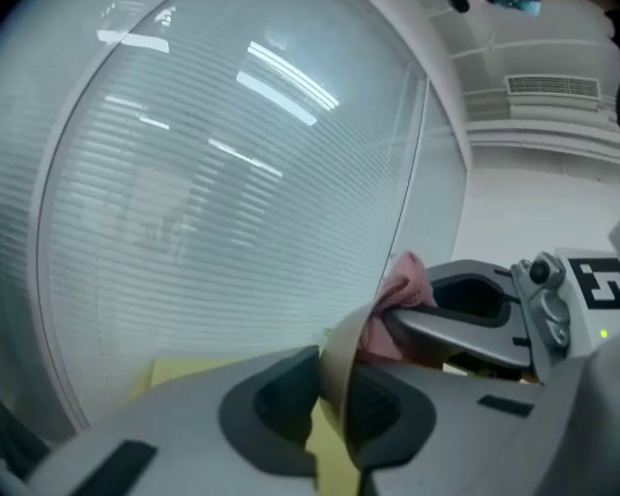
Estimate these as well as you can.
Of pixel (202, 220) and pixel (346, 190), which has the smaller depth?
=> Pixel (202, 220) is nearer the lens.
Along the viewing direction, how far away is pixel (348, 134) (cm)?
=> The depth is 51.4 centimeters.
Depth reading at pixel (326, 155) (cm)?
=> I'd say 48.8 centimeters.
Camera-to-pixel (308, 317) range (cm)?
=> Around 54.4 centimeters.
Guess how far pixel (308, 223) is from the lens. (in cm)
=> That's 49.7 centimeters.
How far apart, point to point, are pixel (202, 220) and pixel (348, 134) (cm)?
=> Around 50.2 centimeters.
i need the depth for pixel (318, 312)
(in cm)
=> It's about 56.3 centimeters away.
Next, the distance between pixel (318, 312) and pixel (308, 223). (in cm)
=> I'd say 29.8 centimeters.
